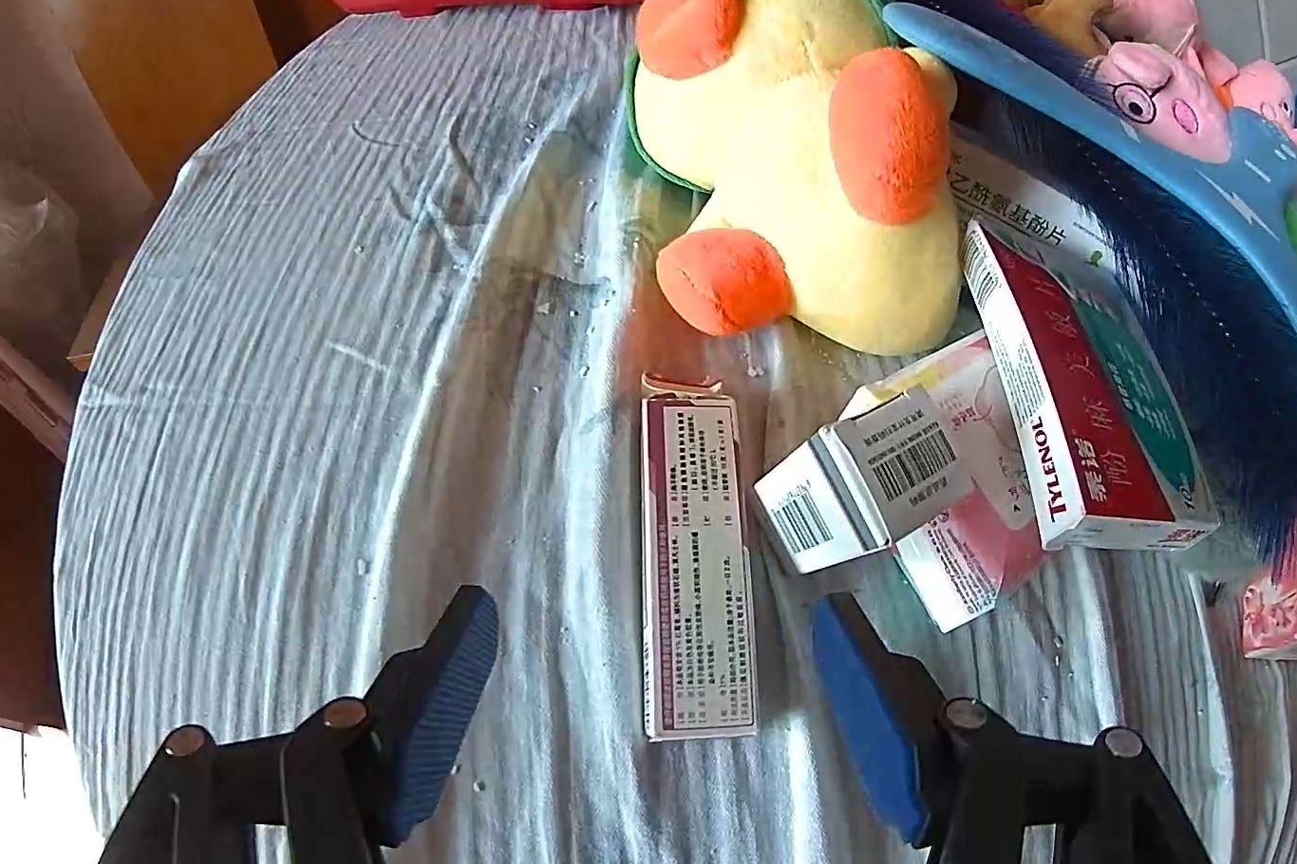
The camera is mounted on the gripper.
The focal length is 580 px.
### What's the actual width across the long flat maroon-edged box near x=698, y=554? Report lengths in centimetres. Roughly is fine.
3 centimetres

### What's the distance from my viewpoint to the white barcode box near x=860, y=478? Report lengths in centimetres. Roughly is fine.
12 centimetres

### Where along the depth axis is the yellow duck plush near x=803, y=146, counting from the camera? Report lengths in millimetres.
154 millimetres

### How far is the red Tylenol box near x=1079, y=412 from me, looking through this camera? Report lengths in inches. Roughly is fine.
5 inches

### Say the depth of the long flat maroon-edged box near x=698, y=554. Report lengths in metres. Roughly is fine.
0.16 metres

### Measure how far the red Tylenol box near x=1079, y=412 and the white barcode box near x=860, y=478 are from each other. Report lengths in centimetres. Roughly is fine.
7 centimetres

